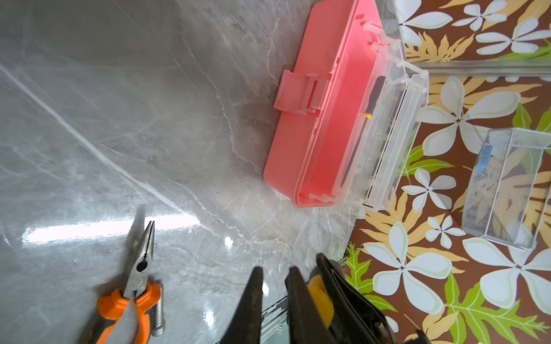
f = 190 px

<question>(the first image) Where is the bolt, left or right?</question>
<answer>Left.</answer>
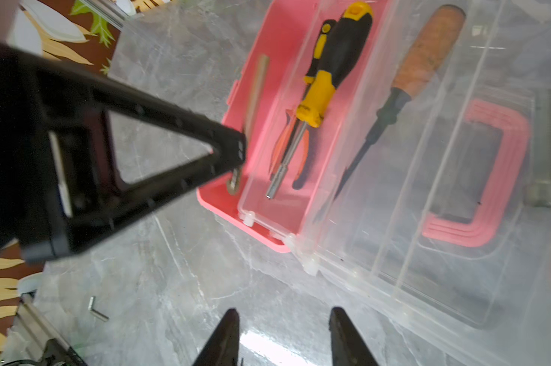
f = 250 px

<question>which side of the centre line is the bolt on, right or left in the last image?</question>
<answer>Right.</answer>
